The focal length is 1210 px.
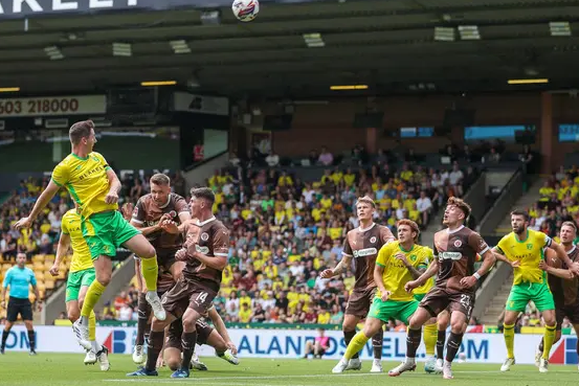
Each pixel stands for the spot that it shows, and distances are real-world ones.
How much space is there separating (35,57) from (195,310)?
79.7 ft

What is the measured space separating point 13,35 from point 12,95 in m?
11.9

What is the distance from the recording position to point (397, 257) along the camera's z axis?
16502mm

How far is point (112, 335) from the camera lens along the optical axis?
2901 cm

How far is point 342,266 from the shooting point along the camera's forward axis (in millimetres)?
17286

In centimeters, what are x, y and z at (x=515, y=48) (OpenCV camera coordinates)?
(632, -404, 3368)

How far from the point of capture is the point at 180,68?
38.1 meters

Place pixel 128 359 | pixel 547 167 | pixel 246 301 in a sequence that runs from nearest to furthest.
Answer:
pixel 128 359
pixel 246 301
pixel 547 167

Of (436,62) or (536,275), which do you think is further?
(436,62)

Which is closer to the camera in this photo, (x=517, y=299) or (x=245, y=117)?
(x=517, y=299)

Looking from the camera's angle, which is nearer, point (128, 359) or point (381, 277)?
point (381, 277)

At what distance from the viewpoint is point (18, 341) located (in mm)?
29989

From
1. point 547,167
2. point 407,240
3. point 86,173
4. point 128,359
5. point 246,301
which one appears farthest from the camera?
point 547,167

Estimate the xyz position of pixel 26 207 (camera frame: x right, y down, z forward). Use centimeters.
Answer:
(-922, 51, 4234)

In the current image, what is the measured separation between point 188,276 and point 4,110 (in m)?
32.1

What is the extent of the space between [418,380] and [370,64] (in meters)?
22.9

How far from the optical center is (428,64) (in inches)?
1446

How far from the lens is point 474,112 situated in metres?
41.0

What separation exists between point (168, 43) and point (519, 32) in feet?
31.8

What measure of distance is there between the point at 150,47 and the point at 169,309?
20788mm

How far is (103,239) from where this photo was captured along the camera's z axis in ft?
46.2

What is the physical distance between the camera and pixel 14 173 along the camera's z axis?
44.9 meters

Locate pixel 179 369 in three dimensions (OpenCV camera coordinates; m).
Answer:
(-1.30, 2.09, 14.26)
